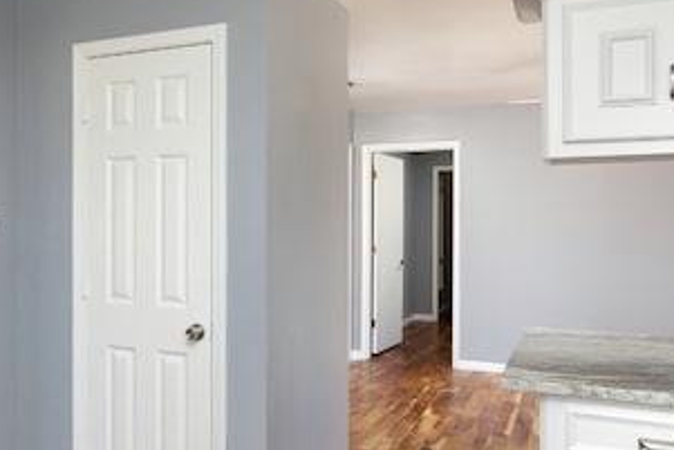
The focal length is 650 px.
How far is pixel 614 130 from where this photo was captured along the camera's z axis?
2087mm

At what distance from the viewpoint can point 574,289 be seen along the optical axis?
5.79 metres

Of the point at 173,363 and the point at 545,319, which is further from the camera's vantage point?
the point at 545,319

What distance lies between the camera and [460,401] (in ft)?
16.7

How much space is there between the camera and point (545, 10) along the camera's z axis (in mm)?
2176

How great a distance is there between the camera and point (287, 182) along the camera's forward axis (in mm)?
2712

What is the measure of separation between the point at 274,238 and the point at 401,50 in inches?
84.5

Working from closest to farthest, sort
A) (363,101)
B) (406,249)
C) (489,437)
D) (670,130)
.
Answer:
(670,130) → (489,437) → (363,101) → (406,249)

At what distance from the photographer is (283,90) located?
8.69ft

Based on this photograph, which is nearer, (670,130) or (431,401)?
(670,130)

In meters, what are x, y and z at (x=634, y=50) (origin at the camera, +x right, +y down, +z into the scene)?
(0.88, -0.52, 2.07)

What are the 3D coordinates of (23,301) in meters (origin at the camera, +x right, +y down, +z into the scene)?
(-1.44, 0.35, 2.86)

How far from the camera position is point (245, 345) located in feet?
8.29

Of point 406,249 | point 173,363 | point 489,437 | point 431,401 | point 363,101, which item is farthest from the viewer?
point 406,249

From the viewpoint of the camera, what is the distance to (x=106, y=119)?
2.72 metres

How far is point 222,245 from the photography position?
255 cm

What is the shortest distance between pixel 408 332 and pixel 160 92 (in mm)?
5891

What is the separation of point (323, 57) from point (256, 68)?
2.20 feet

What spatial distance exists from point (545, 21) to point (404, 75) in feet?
9.16

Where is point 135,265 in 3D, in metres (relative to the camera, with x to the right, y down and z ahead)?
(-0.86, 0.17, 2.69)

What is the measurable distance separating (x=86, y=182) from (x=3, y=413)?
1096mm

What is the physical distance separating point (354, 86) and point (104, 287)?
3178 mm

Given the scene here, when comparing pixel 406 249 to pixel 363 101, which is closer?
pixel 363 101
